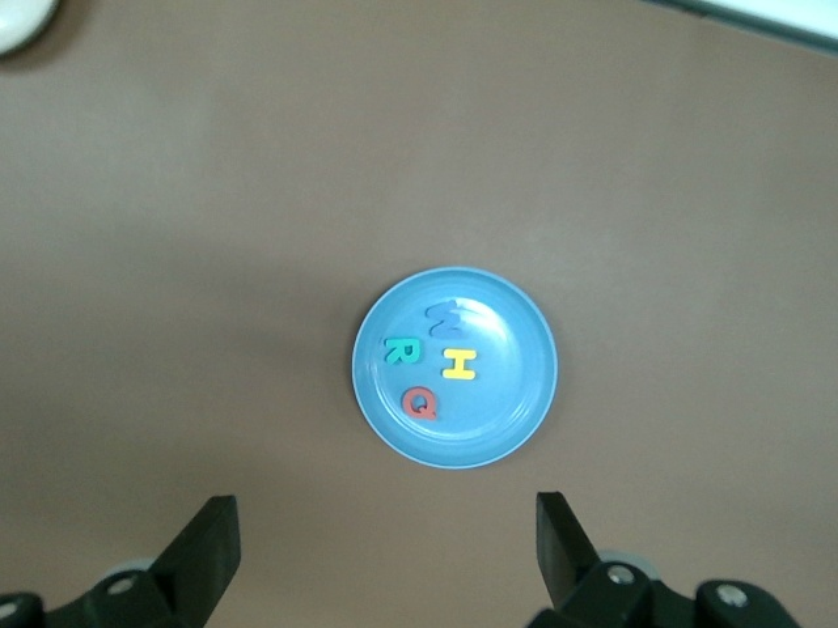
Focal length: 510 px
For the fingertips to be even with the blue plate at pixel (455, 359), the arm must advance thirty-four centimetres.
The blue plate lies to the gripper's right.
